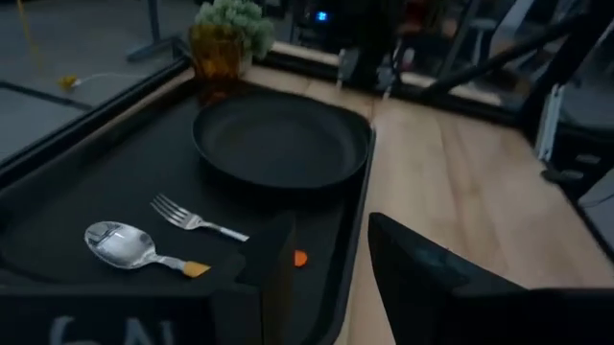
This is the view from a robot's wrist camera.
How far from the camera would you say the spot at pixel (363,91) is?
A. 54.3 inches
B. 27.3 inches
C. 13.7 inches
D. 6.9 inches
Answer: B
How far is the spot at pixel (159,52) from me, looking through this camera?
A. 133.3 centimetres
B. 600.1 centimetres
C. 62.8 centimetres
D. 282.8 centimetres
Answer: D
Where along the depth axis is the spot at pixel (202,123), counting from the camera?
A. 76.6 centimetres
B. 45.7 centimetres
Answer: B
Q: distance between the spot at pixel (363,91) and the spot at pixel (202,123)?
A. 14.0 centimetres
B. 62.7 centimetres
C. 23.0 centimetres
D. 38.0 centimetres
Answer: D
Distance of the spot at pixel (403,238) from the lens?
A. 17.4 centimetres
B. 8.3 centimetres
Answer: B
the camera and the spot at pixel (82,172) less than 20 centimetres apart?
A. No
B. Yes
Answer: A
